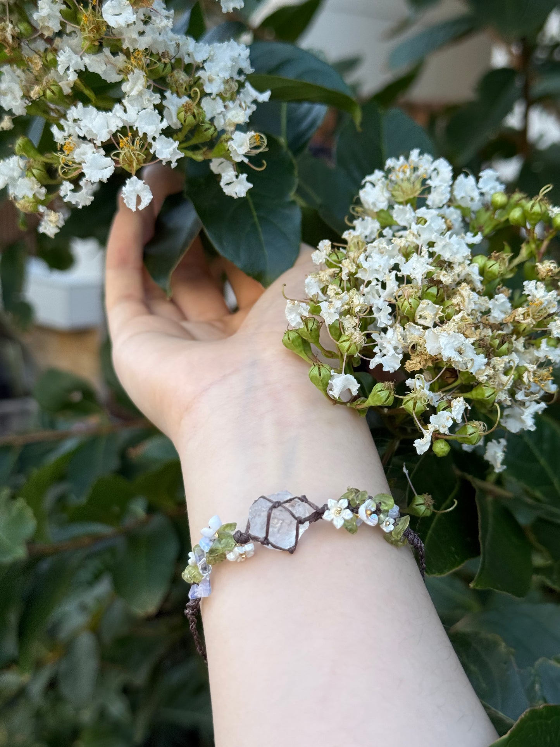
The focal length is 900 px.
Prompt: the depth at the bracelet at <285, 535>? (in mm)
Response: 233 mm

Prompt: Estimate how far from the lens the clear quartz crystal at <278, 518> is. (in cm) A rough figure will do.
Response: 23 cm

